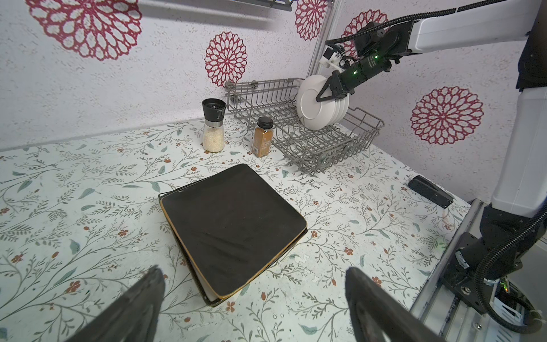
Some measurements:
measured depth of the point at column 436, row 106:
63 cm.
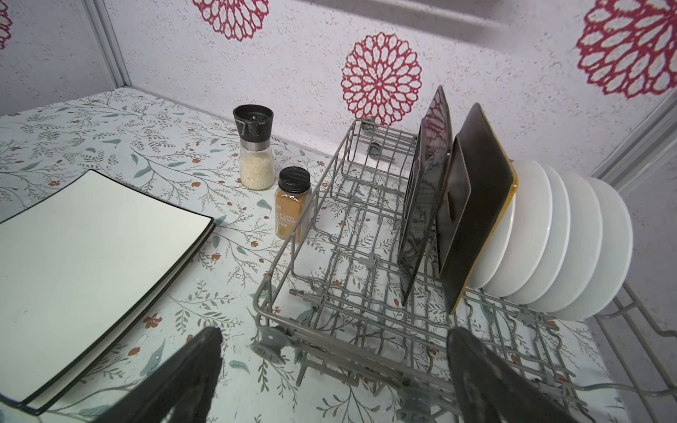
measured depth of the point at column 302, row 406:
23 cm.
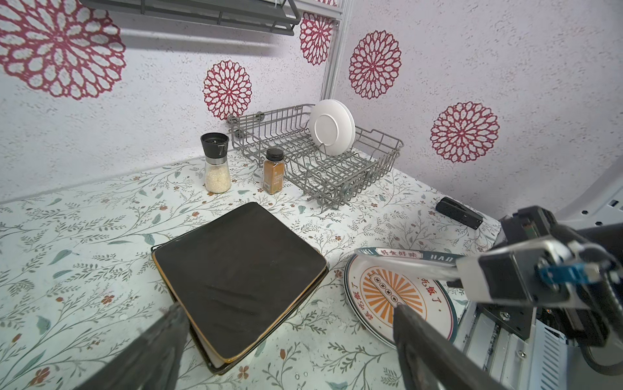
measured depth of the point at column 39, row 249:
38 cm.
